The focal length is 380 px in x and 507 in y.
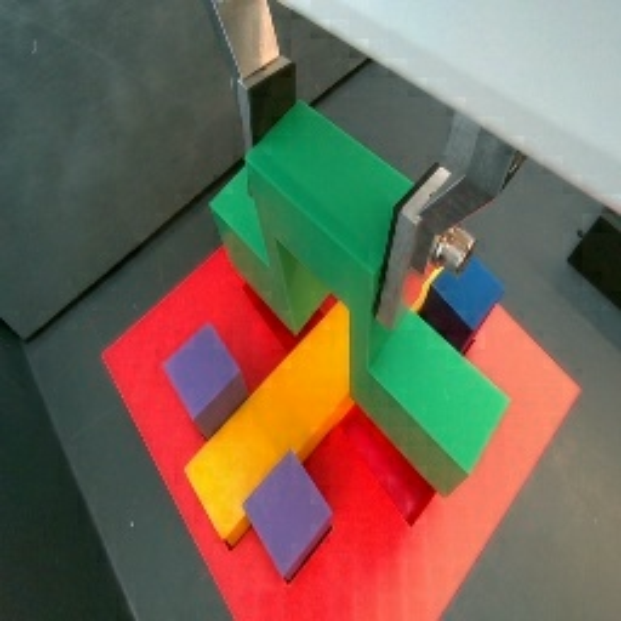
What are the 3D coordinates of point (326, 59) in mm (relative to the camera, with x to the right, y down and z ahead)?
(26, -212, 421)

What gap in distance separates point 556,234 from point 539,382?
164mm

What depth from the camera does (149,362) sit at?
260 mm

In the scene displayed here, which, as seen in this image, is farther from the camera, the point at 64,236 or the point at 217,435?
the point at 64,236

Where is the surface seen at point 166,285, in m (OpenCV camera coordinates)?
(-0.125, -0.019, 0.347)

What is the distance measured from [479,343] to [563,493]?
0.358 feet

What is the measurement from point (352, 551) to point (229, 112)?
0.317m

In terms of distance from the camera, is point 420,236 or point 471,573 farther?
point 471,573

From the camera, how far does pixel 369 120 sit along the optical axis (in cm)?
41.9

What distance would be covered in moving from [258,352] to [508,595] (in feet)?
0.681

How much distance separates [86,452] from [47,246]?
0.137 meters

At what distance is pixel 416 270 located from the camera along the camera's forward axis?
0.123 meters

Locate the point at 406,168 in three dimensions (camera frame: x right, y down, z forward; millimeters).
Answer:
(107, -112, 392)

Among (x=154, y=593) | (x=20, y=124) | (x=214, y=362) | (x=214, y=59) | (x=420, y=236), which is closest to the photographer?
(x=420, y=236)

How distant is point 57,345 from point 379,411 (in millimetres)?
286

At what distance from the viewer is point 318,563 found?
21.3 centimetres

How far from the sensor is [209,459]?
0.208 metres

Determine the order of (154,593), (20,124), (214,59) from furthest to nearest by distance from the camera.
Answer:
1. (214,59)
2. (20,124)
3. (154,593)

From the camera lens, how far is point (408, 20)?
6.5 centimetres

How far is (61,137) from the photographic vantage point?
31.6cm

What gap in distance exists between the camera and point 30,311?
0.322 m

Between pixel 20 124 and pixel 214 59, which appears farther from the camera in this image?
pixel 214 59

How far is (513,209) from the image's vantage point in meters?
0.369
